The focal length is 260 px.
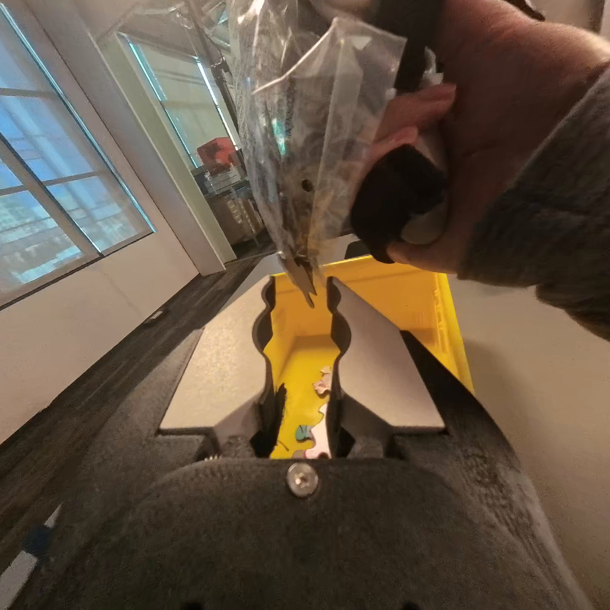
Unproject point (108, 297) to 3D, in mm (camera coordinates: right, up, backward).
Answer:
(-1861, 68, -2427)

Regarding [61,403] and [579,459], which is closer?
[579,459]

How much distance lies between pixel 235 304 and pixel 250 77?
0.274ft

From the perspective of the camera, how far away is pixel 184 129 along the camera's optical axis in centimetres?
384.4

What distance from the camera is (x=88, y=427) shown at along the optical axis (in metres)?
1.570

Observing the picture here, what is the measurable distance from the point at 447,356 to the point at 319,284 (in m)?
0.121

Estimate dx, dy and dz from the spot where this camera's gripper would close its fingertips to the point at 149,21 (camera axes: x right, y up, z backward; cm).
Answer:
(-195.9, 356.7, -307.7)

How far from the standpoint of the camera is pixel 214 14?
3275 mm

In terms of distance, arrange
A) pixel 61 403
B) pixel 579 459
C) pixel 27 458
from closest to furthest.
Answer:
pixel 579 459, pixel 27 458, pixel 61 403

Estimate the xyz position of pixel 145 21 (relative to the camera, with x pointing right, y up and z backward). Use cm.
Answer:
(-198.6, 353.8, -318.9)

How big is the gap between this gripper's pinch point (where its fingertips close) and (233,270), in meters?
3.230

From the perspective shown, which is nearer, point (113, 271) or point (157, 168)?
point (113, 271)

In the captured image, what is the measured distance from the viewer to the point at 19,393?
5.870 ft

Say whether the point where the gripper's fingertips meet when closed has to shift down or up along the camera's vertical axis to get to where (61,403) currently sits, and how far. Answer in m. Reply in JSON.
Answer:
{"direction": "down", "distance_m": 0.761}

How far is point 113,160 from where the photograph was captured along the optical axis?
270.7cm

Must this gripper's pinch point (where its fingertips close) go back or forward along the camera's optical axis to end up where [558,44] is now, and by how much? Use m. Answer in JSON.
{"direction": "back", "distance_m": 0.078}

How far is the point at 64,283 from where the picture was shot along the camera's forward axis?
214.2 centimetres

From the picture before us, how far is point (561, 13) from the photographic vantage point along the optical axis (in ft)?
8.303

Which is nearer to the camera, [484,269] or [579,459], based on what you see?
[484,269]

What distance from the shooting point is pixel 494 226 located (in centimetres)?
8.2

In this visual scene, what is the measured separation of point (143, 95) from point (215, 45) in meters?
1.994

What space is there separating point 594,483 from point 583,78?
0.216 meters

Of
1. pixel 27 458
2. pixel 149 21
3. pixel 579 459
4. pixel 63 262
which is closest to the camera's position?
pixel 579 459

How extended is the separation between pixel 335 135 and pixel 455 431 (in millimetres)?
94

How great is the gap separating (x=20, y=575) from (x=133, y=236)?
324.4 centimetres

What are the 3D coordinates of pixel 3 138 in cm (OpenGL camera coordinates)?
(-238.1, 131.4, -201.8)

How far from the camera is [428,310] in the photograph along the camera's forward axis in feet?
0.945
